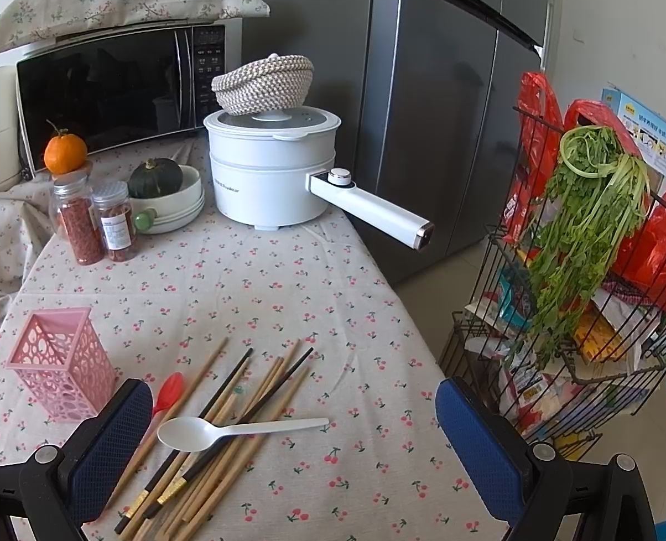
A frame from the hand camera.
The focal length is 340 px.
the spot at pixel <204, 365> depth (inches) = 13
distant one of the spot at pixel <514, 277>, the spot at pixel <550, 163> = spot at pixel <514, 277>
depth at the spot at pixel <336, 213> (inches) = 25
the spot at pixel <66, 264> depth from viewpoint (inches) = 17
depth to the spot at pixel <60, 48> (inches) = 15
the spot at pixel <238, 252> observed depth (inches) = 20
